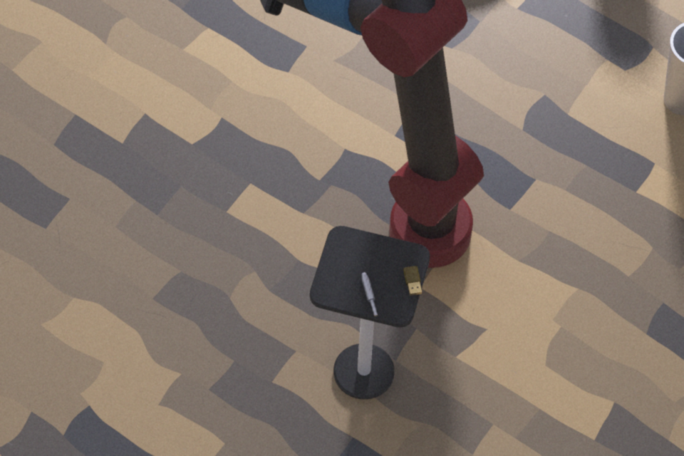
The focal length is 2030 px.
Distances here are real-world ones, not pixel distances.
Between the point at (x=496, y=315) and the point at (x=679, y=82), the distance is 1.2 feet.
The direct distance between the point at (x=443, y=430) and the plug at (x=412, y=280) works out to 0.8 feet.
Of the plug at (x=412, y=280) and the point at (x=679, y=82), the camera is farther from the point at (x=679, y=82).
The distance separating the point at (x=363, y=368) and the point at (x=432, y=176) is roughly 0.7 feet.
